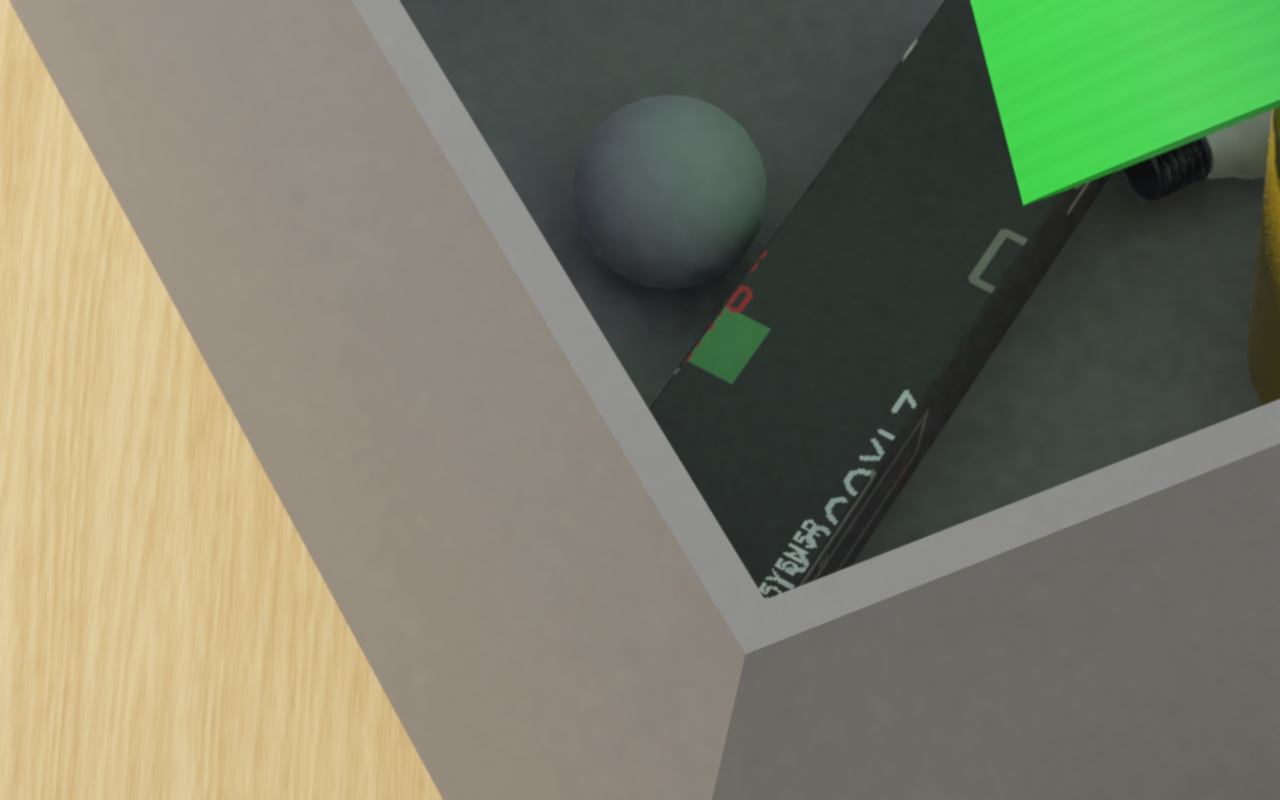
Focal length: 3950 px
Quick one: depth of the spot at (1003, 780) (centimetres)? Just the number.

66.1

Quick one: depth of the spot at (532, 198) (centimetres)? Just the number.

83.3

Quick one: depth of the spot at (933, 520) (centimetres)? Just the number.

79.6

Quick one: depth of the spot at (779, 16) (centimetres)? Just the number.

86.9

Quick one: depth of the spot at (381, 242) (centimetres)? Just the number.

66.9

